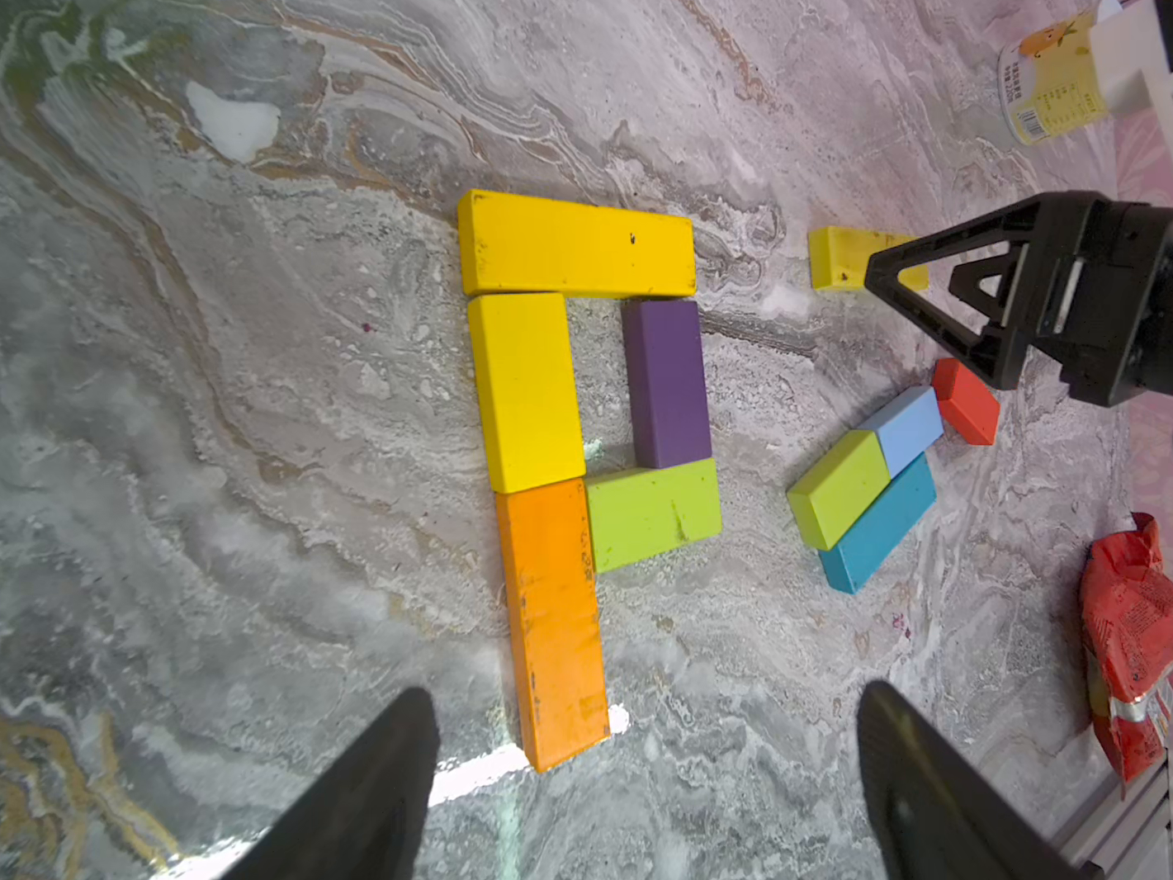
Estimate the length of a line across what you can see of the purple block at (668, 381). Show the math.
Physical span ≈ 3.1 cm
Opposite edges: (629, 385), (704, 378)
Span in the image = sqrt((704 - 629)^2 + (385 - 378)^2) = 75 px
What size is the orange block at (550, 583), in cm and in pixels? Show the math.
Physical span ≈ 8.7 cm
Opposite edges: (540, 487), (569, 758)
Span in the image = sqrt((569 - 540)^2 + (758 - 487)^2) = 273 px
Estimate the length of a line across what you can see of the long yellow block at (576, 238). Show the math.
Physical span ≈ 3.1 cm
Opposite edges: (576, 295), (577, 203)
Span in the image = sqrt((577 - 576)^2 + (295 - 203)^2) = 92 px
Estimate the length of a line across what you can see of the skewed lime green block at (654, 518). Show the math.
Physical span ≈ 3.0 cm
Opposite edges: (648, 470), (660, 553)
Span in the image = sqrt((660 - 648)^2 + (553 - 470)^2) = 84 px
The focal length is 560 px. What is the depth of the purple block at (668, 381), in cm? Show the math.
Depth = focal length * physical span / span in the image = 560 * 3.1 / 75 = 23.1 cm
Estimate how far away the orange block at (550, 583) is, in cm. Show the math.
Depth = focal length * physical span / span in the image = 560 * 8.7 / 273 = 17.8 cm
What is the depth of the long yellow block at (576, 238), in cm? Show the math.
Depth = focal length * physical span / span in the image = 560 * 3.1 / 92 = 18.9 cm
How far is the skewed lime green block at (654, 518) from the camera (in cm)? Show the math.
Depth = focal length * physical span / span in the image = 560 * 3.0 / 84 = 20.0 cm
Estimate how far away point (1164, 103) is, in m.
0.218
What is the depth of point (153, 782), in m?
0.139
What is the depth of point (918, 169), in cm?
35.3
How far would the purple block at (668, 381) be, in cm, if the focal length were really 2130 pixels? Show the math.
Depth = focal length * physical span / span in the image = 2130 * 3.1 / 75 = 88.0 cm
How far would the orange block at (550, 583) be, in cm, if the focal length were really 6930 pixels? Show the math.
Depth = focal length * physical span / span in the image = 6930 * 8.7 / 273 = 220.8 cm
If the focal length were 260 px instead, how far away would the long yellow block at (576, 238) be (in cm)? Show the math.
Depth = focal length * physical span / span in the image = 260 * 3.1 / 92 = 8.8 cm
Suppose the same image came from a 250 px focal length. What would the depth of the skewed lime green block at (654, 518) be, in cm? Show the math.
Depth = focal length * physical span / span in the image = 250 * 3.0 / 84 = 8.9 cm
